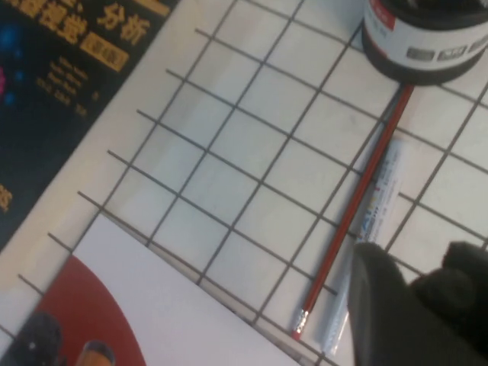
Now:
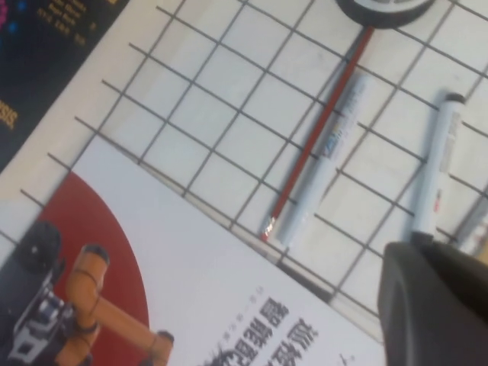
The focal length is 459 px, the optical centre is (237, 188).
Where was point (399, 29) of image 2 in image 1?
[443, 85]
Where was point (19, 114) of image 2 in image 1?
[14, 195]
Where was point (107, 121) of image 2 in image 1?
[113, 196]
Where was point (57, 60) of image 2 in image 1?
[57, 134]
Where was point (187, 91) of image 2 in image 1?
[201, 161]
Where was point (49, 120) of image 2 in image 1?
[48, 199]
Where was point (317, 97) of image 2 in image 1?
[351, 166]
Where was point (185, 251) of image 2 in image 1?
[202, 351]
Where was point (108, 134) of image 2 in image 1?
[114, 211]
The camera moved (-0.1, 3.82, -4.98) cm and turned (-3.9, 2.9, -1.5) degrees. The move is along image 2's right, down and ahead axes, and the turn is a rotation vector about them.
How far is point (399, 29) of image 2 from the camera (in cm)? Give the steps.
Same point in image 1: (443, 85)
Lens distortion: small
Corrected for the turn = (443, 85) rotated by (3.9, -2.9, 1.5) degrees = (422, 59)
Shift in y = 59 − 29 = 30 px
Pixels from centre = 59 − 188 = -129 px
Depth = (focal length × move down − pixels from centre × move ahead) ÷ shift = (459 × 3.82 − (-129) × (-4.98)) ÷ 30 = (1753.38 − 642.42) ÷ 30 = 1110.96 ÷ 30 = 37.0 cm
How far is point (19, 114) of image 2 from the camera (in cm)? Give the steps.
Same point in image 1: (14, 195)
Lens distortion: small
Corrected for the turn = (14, 195) rotated by (3.9, -2.9, 1.5) degrees = (-16, 157)
Shift in y = 157 − 114 = 43 px
Pixels from centre = 157 − 188 = -31 px
Depth = (focal length × move down − pixels from centre × move ahead) ÷ shift = (459 × 3.82 − (-31) × (-4.98)) ÷ 43 = (1753.38 − 154.38) ÷ 43 = 1599 ÷ 43 = 37.2 cm
